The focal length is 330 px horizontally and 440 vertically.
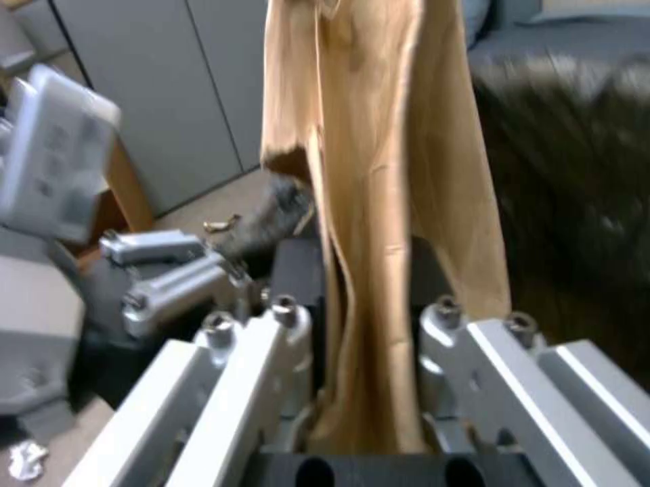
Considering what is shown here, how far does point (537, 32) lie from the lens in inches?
34.06

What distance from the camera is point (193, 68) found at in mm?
1517

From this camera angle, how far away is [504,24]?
1.024 m

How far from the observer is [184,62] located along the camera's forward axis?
149.4cm
